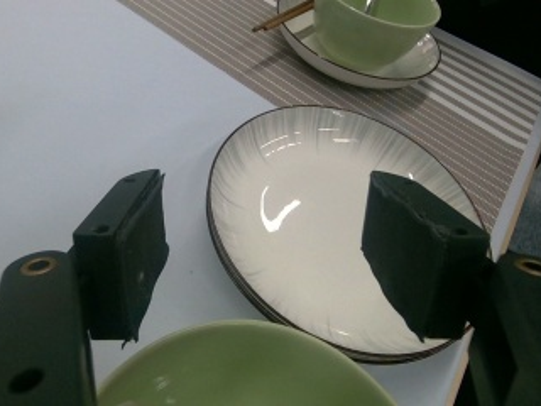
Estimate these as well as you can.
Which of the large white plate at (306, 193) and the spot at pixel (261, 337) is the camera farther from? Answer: large white plate at (306, 193)
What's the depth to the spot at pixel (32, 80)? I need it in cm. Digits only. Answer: 28.3
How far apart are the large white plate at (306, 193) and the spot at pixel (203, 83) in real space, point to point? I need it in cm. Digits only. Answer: 14.8
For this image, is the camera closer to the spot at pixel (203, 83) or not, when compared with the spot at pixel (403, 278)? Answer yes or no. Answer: no
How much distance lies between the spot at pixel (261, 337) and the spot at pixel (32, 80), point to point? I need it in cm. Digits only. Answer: 28.2
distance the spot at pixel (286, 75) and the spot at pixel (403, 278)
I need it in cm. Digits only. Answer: 31.2
